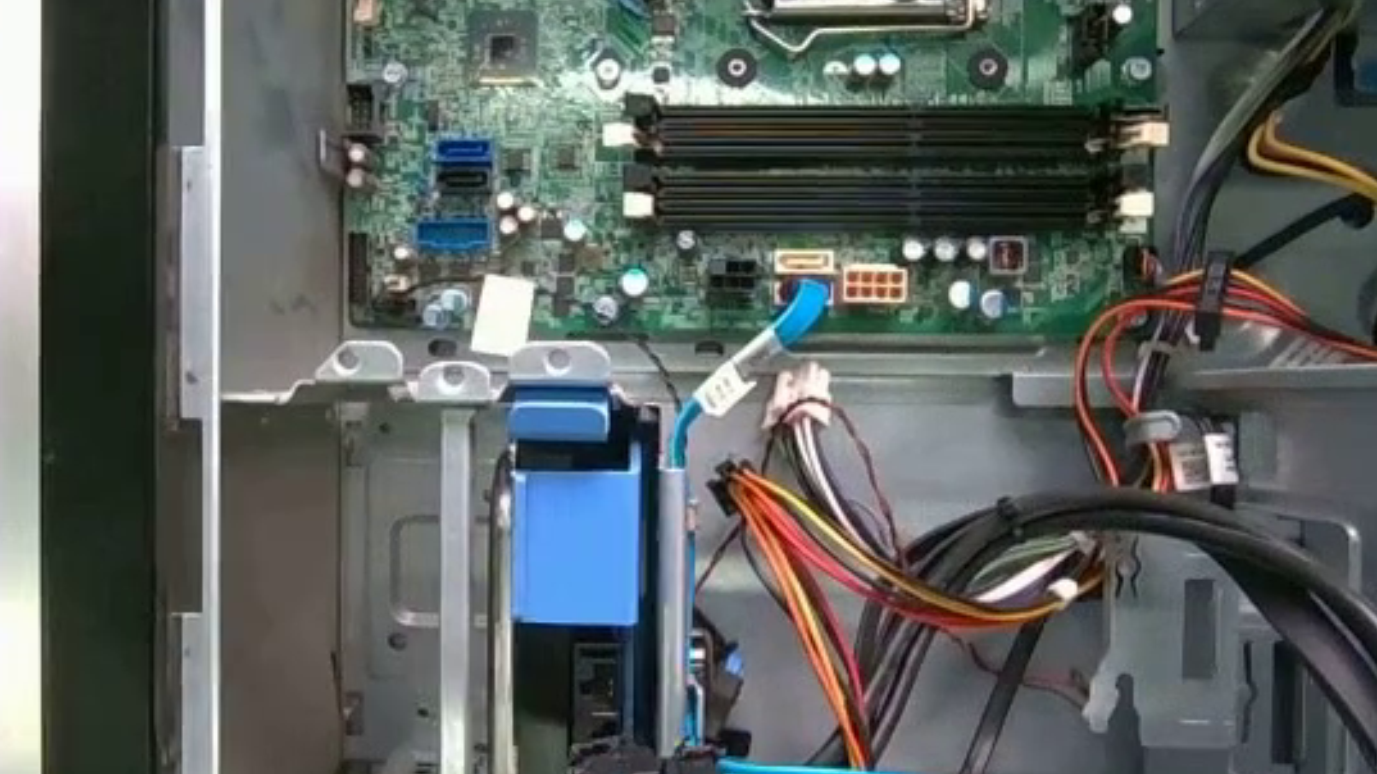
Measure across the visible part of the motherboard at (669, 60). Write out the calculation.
Actual span ≈ 25.1 cm
Edge pixels: (347, 60), (1157, 60)
Span in the image = 1157 - 347 = 810 px
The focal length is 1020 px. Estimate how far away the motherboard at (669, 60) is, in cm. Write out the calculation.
Depth = focal length × actual span / span in the image = 1020 × 25.1 / 810 = 31.6 cm
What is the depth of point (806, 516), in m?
0.26
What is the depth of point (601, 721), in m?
0.18
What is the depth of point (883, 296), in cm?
30.5
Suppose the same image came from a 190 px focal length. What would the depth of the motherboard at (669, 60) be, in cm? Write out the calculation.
Depth = focal length × actual span / span in the image = 190 × 25.1 / 810 = 5.9 cm
